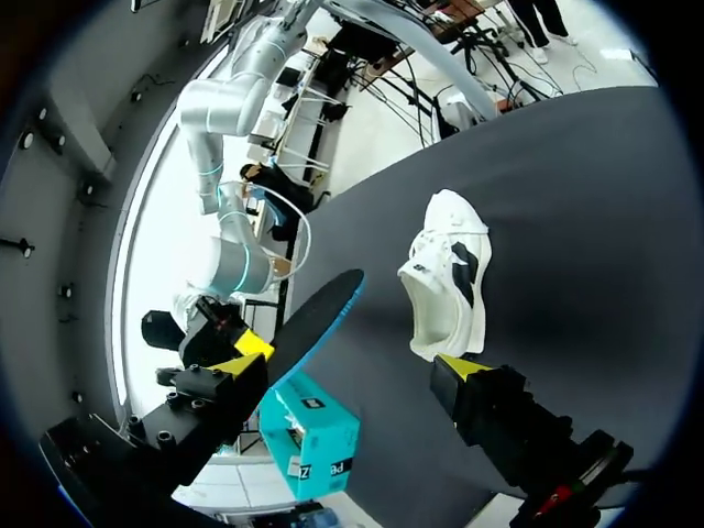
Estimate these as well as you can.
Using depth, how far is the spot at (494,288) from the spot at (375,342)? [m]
0.304
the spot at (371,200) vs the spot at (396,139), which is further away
spot at (396,139)
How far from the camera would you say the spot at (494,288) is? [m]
0.314
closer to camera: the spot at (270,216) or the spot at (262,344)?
spot at (262,344)
